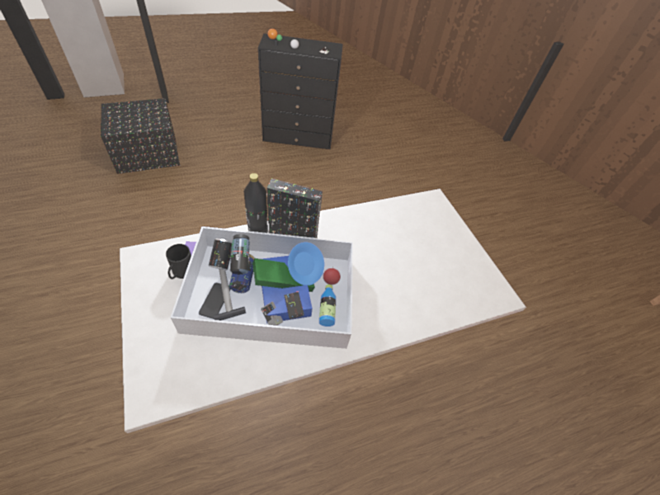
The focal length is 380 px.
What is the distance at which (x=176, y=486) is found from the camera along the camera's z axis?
1.72m

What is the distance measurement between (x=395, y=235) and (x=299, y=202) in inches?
20.15

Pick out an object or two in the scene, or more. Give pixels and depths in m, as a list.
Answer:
- hammer (228, 301): 1.377 m
- jar (240, 254): 1.385 m
- box (293, 209): 1.495 m
- card (271, 318): 1.356 m

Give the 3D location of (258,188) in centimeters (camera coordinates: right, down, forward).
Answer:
(-27.2, -22.5, 145.4)

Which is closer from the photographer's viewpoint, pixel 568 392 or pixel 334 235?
pixel 334 235

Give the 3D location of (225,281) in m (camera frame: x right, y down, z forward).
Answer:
(-0.395, 0.130, 1.444)

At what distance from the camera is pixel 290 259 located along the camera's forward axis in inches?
55.89

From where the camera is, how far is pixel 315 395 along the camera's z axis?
2.02 meters

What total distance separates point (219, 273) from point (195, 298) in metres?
0.13

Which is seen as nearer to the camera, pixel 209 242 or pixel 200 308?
pixel 200 308

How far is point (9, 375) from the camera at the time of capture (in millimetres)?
1937

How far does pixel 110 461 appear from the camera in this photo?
68.96 inches

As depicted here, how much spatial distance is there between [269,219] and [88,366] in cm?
133.2

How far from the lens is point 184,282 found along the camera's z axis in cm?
134.2

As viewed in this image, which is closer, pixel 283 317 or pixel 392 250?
pixel 283 317

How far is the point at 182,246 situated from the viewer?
145.9 centimetres

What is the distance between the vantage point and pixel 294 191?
1438 millimetres

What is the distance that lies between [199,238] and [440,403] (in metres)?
1.53
